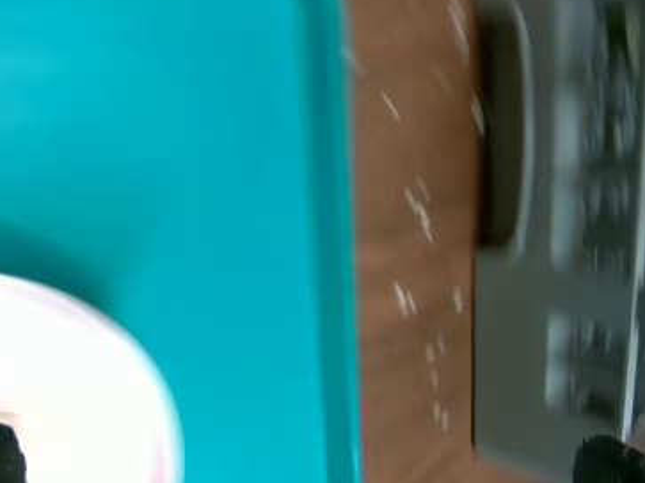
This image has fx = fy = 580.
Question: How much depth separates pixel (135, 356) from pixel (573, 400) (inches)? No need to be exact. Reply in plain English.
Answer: About 5 inches further away.

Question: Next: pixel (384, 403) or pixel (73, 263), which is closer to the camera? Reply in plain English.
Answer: Pretty sure it's pixel (73, 263).

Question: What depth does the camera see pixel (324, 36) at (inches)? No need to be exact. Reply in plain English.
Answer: Roughly 11 inches.

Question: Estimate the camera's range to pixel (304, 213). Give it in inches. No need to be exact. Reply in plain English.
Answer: Approximately 12 inches.

